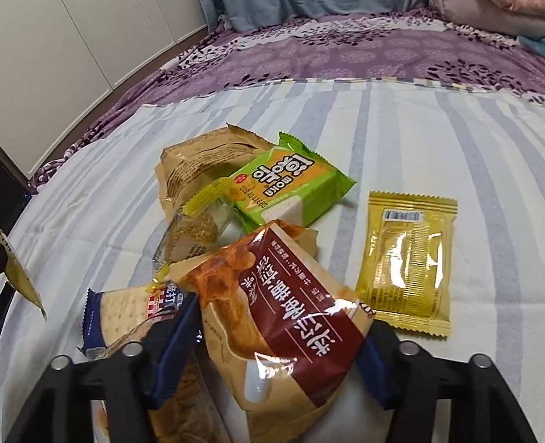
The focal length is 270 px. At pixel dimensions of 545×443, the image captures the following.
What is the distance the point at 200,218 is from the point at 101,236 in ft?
0.586

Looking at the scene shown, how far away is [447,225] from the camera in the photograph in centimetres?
12.4

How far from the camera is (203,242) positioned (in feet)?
0.432

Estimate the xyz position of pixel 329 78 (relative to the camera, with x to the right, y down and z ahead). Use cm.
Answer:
(12.0, -30.3, 50.0)

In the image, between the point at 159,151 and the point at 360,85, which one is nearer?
the point at 159,151

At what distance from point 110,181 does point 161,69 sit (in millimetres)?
862

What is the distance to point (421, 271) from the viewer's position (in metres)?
0.113

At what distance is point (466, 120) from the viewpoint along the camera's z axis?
0.206 m

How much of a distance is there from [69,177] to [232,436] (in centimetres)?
54.6

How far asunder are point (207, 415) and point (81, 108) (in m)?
0.935

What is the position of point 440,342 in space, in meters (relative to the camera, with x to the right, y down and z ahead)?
(0.079, 0.057, 0.098)

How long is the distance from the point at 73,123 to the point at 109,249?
2.376 feet

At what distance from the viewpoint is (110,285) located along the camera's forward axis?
188mm

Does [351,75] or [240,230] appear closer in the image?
[240,230]

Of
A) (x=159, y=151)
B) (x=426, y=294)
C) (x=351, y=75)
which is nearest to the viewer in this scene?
(x=426, y=294)

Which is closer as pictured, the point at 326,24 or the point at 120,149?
the point at 120,149

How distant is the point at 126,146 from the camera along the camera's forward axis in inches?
15.69

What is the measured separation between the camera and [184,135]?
344 millimetres

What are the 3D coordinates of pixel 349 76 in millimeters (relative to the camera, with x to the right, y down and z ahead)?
(162, -305, 487)

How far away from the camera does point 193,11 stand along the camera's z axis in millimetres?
1001

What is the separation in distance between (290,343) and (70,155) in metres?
0.824

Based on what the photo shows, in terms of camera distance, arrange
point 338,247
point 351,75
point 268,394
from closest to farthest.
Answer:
1. point 268,394
2. point 338,247
3. point 351,75

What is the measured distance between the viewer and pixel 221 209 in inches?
5.56
